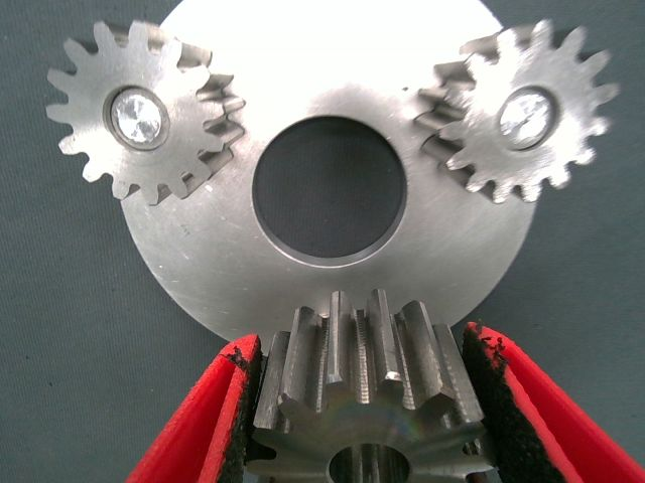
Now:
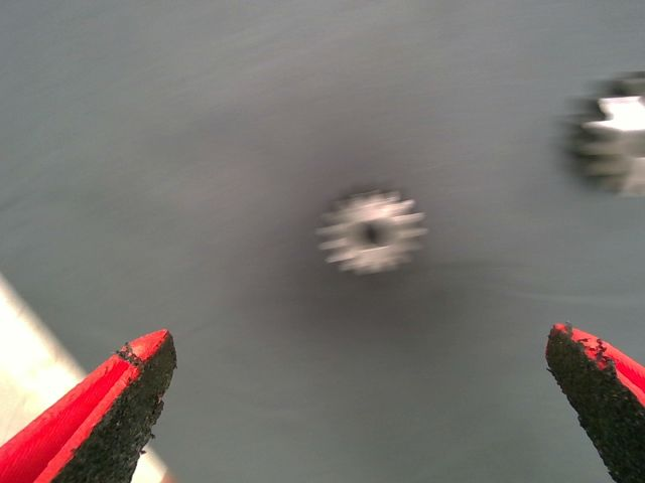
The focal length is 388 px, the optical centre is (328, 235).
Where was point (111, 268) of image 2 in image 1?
out of view
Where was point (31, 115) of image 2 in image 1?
out of view
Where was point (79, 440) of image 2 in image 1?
on the gripper
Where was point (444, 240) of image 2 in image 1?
out of view
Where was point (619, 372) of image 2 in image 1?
on the gripper
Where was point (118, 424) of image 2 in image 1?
on the gripper
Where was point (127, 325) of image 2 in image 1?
out of view
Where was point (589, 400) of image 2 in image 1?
on the gripper
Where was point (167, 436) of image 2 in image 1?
out of view
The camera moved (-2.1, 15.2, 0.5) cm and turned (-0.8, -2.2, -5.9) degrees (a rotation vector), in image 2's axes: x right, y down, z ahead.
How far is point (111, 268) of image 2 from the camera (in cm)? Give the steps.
In image 1: out of view, so can't triangulate
Estimated depth ≈ 22.5 cm
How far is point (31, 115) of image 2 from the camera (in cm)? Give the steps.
In image 1: out of view, so can't triangulate
Estimated depth ≈ 18.6 cm
